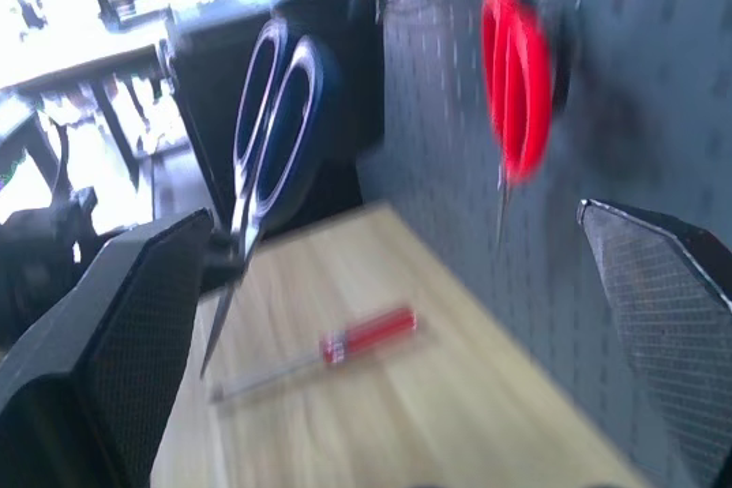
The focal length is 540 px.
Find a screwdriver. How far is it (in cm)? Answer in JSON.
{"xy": [338, 346], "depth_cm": 44.0}
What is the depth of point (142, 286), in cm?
7.4
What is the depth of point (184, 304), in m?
0.09
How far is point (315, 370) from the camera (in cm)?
44.2
